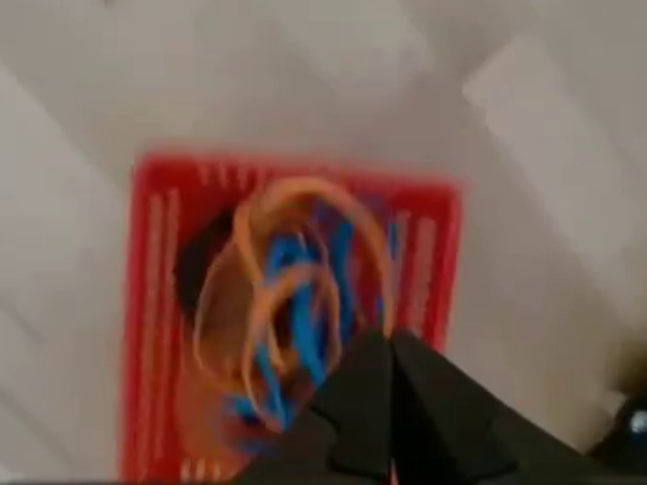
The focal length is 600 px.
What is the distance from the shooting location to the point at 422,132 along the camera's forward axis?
263mm

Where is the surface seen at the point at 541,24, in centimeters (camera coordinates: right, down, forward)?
(9.7, -9.6, 26.2)

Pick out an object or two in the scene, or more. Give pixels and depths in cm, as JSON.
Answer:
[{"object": "red basket", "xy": [285, 315], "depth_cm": 22.8}]

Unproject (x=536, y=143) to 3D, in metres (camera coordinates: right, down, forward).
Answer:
(0.097, -0.045, 0.271)

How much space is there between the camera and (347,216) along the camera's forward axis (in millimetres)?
233

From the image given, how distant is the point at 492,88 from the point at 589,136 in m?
0.05

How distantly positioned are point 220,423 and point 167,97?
0.454 ft

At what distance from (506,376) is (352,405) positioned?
235mm

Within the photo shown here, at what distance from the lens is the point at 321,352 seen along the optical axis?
0.23 m

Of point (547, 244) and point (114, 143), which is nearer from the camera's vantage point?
point (114, 143)

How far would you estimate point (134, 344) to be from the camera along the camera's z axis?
10.16 inches

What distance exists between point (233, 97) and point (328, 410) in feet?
0.65

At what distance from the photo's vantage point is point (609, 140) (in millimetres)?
275

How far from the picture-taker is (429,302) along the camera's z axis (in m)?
0.27

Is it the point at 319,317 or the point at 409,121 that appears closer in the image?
the point at 319,317

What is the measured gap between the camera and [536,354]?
0.29 meters

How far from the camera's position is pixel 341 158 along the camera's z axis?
25.9 cm
